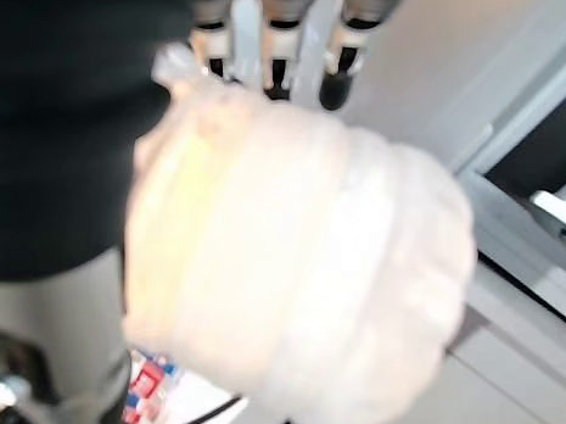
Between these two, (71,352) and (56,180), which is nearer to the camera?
(56,180)

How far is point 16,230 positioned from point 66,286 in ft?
0.056

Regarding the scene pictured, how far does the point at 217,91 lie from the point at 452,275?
0.090 metres

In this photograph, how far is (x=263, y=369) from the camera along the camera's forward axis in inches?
4.48

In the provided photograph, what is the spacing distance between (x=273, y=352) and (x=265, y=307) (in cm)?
1.4

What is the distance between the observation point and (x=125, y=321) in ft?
0.335

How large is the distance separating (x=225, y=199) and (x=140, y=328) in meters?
0.047

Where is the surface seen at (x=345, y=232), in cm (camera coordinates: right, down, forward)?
(1.7, 0.6, 11.3)

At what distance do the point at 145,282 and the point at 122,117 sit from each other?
61mm

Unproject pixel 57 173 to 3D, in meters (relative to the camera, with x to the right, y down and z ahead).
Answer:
(-0.036, -0.006, 0.057)

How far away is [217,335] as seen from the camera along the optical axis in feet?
0.367

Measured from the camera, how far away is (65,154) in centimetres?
5.6

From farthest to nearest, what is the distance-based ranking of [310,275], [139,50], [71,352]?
[310,275] > [71,352] > [139,50]

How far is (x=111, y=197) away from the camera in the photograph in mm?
69

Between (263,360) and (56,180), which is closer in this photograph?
(56,180)

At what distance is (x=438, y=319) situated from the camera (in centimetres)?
12.0

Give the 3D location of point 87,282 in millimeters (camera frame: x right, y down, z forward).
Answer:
(-39, 14, 73)

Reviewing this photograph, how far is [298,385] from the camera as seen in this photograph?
4.52 inches

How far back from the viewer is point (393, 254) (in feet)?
0.380

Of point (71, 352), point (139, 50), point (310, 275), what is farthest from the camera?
point (310, 275)

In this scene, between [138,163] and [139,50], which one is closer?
[139,50]

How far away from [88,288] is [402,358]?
0.293 ft

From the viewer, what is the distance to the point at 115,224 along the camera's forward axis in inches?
2.90
